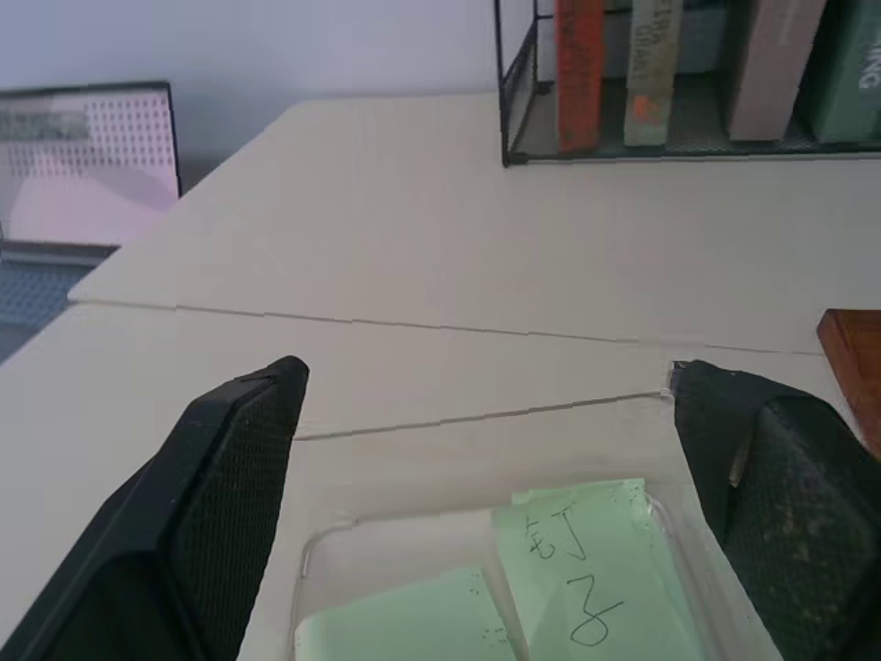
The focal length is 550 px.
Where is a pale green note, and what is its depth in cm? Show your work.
Pixel: (445, 618)
Edges: (317, 613), (497, 613)
Size in the image = 497 - 317 = 180 px
Actual size ≈ 6.3 cm
Depth = focal length · actual size / size in the image = 550 · 6.3 / 180 = 19.2 cm
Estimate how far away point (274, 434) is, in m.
0.086
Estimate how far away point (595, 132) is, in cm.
42.3
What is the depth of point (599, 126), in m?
0.449
